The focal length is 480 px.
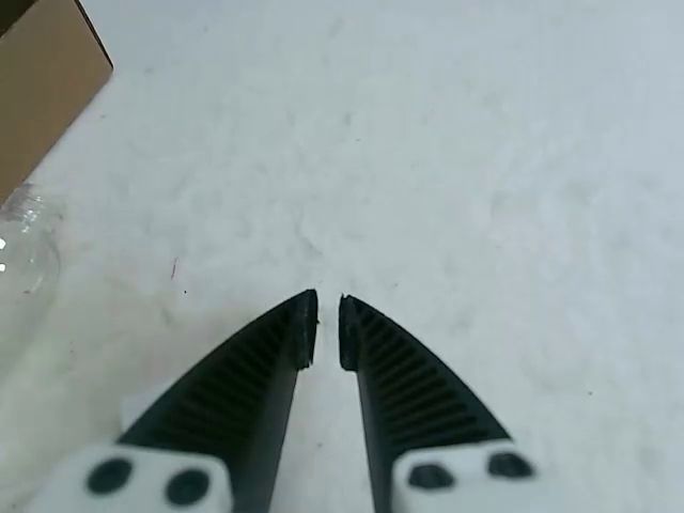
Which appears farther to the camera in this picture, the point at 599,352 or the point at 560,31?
the point at 560,31

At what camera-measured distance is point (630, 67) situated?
248 millimetres

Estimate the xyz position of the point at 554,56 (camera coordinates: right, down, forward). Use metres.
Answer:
(0.106, -0.105, 0.254)

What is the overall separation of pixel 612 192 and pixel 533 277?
5.8cm

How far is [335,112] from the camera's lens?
9.40 inches

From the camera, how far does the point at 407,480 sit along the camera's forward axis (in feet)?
0.245

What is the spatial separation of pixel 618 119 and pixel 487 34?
0.083 metres

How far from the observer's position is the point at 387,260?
19.8 cm

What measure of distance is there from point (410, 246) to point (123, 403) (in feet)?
0.406

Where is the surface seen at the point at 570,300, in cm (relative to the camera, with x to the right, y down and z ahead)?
(8.4, 1.7, 18.7)

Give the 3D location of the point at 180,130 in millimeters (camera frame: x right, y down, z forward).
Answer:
(-84, -62, 236)

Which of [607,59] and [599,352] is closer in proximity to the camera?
[599,352]

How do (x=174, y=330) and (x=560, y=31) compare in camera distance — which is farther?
(x=560, y=31)

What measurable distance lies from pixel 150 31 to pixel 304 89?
0.103 meters

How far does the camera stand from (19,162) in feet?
0.713

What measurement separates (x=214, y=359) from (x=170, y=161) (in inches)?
5.83

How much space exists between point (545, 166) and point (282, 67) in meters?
0.143

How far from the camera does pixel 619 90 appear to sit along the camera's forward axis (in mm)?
240

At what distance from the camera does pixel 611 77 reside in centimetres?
24.5

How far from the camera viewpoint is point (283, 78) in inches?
9.92

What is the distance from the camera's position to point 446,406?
95 mm
